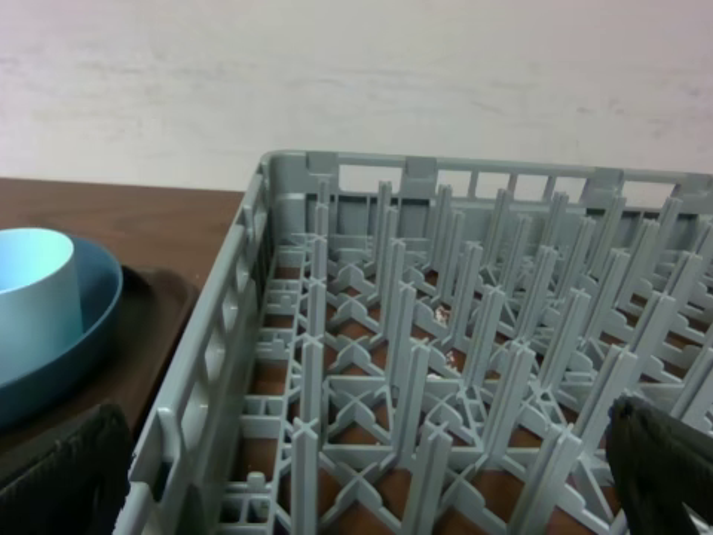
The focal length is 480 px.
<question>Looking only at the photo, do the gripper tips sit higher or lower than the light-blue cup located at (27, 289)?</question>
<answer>In the photo, the gripper tips appear lower than the light-blue cup located at (27, 289).</answer>
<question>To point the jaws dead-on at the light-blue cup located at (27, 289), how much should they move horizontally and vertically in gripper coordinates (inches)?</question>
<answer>In the gripper's frame, pointing the fingers straight at the light-blue cup located at (27, 289) calls for a shift of 7.2 in to the left and 2.0 in down.</answer>
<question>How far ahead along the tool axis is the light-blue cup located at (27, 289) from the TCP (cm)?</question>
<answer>The light-blue cup located at (27, 289) is 16.2 cm ahead.</answer>
